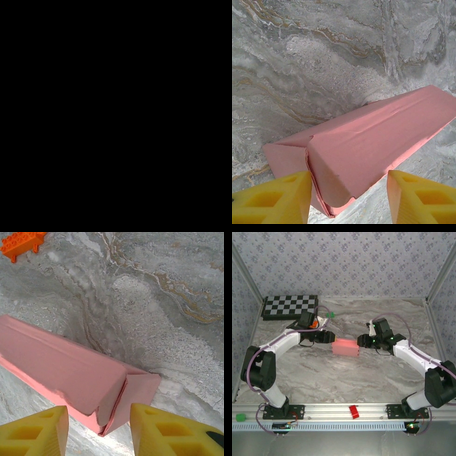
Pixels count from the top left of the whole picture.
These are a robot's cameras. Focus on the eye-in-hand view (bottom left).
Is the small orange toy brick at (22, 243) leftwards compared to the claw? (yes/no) Yes.
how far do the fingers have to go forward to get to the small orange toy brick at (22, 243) 307 millimeters.
